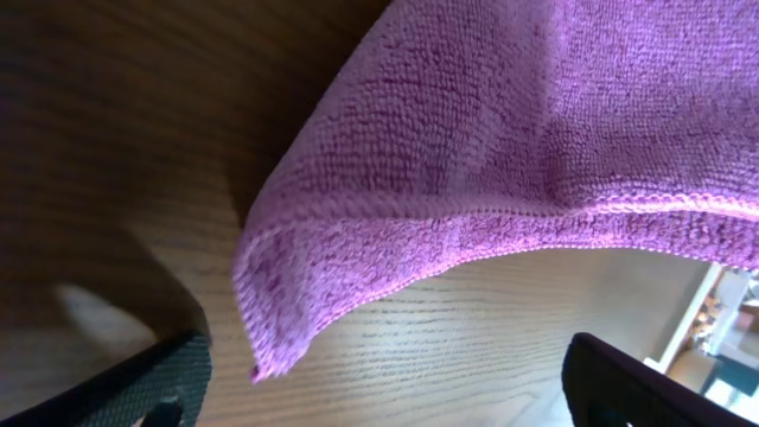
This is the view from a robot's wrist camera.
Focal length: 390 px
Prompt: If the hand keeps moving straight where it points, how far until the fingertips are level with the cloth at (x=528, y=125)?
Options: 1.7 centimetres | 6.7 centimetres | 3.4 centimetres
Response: 3.4 centimetres

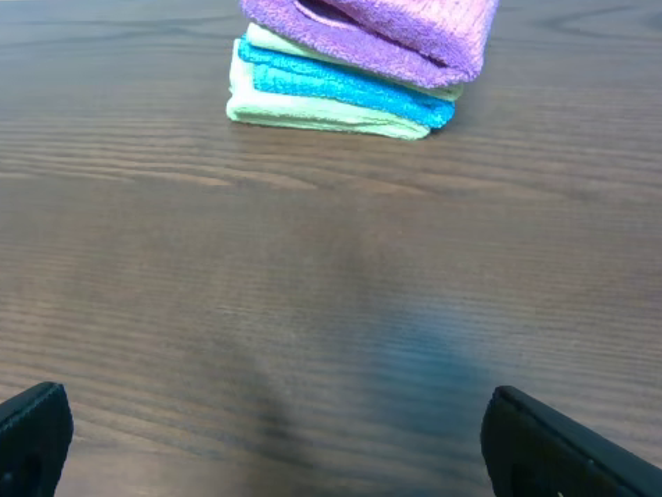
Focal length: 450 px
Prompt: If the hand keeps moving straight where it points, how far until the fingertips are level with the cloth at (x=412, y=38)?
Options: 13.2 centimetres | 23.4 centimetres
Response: 23.4 centimetres

